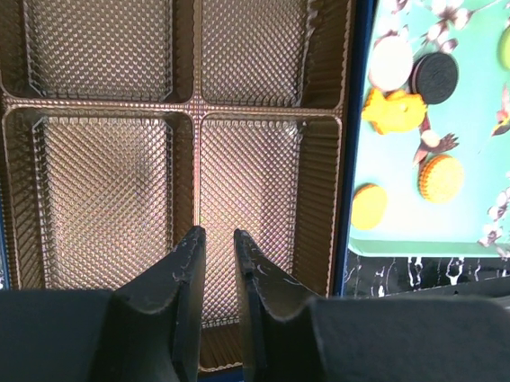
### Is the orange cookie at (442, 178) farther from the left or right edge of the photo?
left

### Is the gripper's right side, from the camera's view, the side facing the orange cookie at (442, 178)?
yes

